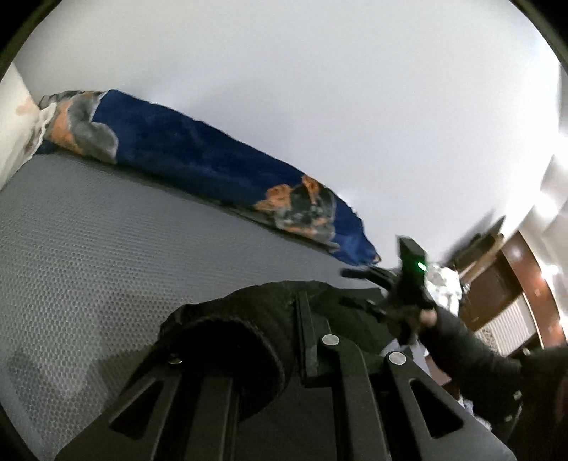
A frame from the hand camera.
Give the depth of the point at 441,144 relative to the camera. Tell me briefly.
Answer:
It's roughly 51.6 cm from the lens.
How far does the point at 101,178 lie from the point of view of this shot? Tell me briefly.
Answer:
Maybe 21.5 cm.
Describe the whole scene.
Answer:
A wide-angle view shows a grey textured surface against a plain pale wall, with a long dark blue patterned fabric item lying along the wall. Dark fabric is bunched up near the gripper in the foreground. On the right, a person in dark sleeves is holding a black device, with brown wooden furniture behind them.
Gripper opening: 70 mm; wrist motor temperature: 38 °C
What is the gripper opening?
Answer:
The gripper opening is 70 mm.
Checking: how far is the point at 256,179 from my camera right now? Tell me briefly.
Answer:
That's 35.3 cm.
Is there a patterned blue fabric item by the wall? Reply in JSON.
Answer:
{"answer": "yes"}
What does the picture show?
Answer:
It shows a gripper by bunched dark fabric on a grey surface, with a person holding a black device on the right.
